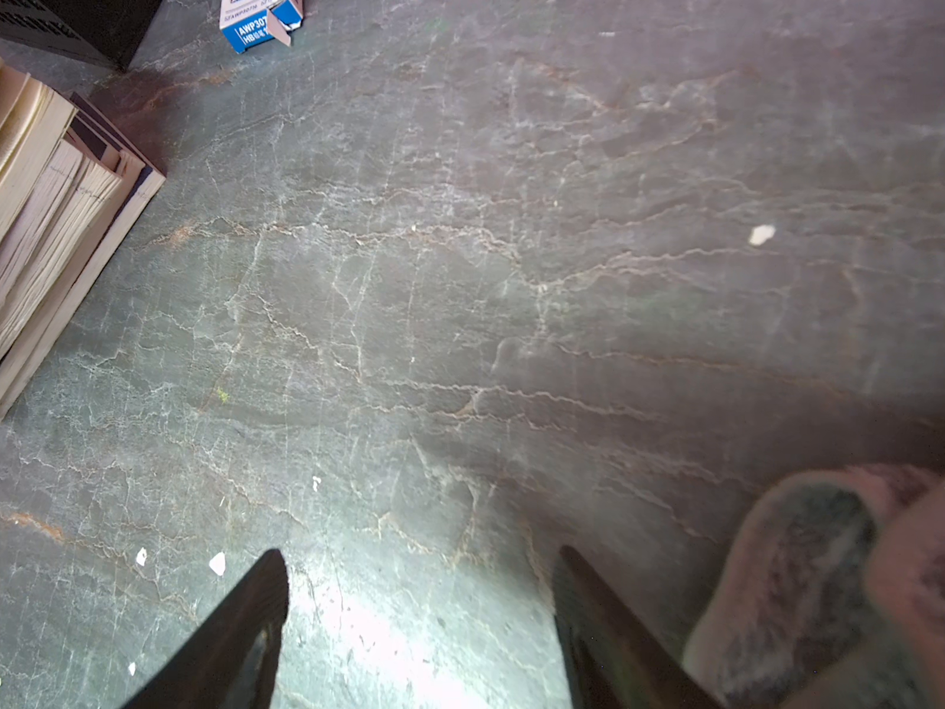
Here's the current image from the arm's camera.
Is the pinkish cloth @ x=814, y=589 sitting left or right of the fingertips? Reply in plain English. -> The answer is right.
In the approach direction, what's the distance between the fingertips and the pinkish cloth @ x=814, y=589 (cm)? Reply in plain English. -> Something like 0.8 cm.
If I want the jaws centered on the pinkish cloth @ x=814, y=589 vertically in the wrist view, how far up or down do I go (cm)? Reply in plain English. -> Nudge it 1.5 cm down.
